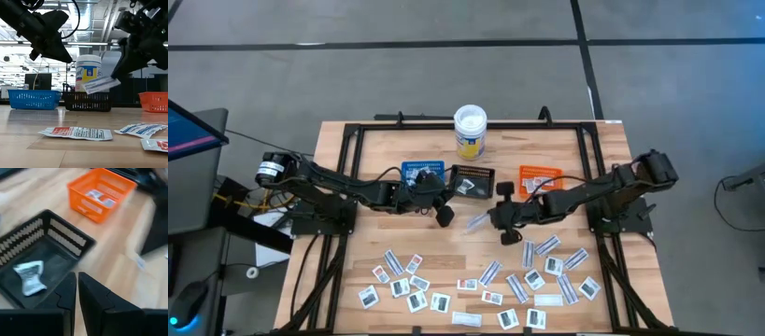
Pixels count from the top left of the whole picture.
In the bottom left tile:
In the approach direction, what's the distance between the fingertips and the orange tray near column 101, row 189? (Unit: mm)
384 millimetres.
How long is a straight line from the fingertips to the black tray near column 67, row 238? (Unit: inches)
7 inches.
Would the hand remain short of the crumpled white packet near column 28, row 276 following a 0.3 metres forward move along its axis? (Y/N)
N.
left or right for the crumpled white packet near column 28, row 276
Left.
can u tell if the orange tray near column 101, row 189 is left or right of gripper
Right.
